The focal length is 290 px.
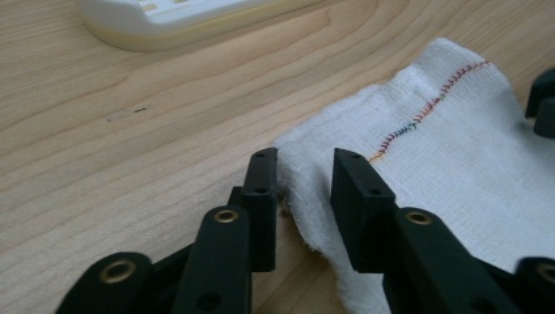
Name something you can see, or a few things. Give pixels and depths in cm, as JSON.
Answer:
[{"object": "cloth", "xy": [444, 151], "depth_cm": 12.5}]

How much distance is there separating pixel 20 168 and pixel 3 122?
25 mm

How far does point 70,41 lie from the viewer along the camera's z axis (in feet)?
0.47

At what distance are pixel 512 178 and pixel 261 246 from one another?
0.380ft

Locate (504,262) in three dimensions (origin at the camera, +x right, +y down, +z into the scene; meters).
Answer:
(0.077, 0.036, 0.096)

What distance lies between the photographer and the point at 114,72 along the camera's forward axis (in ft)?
0.45

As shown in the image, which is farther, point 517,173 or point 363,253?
point 517,173

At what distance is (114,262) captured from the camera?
0.06m

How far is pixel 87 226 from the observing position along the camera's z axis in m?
0.10

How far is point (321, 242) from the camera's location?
0.301ft

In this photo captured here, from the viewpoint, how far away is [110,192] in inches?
4.12

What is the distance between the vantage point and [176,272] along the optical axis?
64 millimetres

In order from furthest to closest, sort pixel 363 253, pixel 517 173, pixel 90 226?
pixel 517 173
pixel 90 226
pixel 363 253

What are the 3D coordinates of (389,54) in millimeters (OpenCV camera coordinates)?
(70, -65, 177)

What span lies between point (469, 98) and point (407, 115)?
4.4cm

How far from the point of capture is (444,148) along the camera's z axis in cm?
12.6

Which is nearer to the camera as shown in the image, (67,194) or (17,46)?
(67,194)

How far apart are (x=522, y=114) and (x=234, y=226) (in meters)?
0.17
